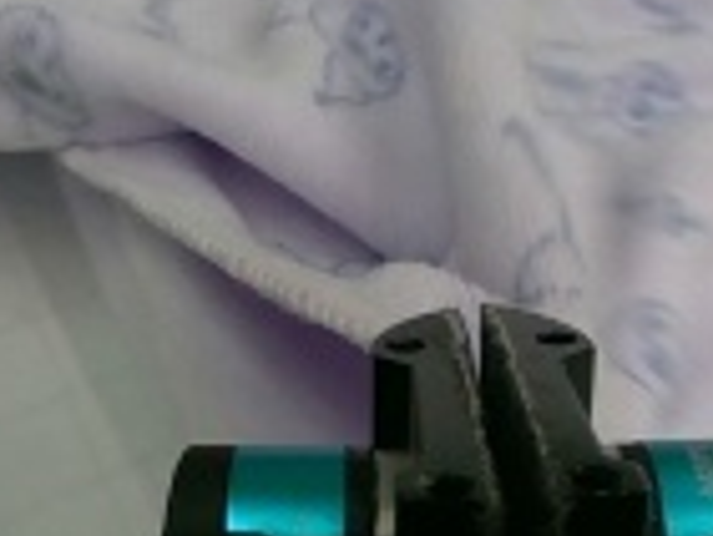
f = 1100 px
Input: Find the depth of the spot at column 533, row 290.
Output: 196 mm.
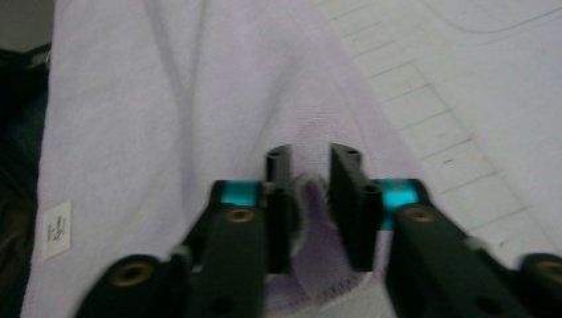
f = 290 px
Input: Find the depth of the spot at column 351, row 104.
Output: 162 mm.
